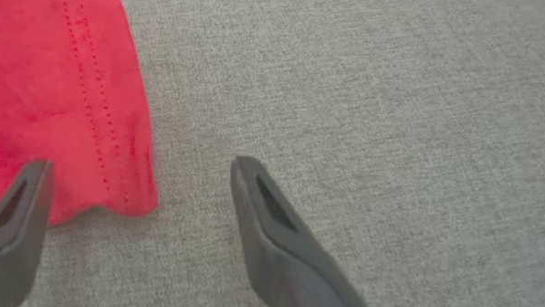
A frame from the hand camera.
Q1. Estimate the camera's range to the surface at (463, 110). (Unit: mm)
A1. ~176mm

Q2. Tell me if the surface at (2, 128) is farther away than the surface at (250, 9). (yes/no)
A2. no

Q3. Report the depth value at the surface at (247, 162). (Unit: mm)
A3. ~112mm

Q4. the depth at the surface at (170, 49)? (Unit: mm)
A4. ~167mm

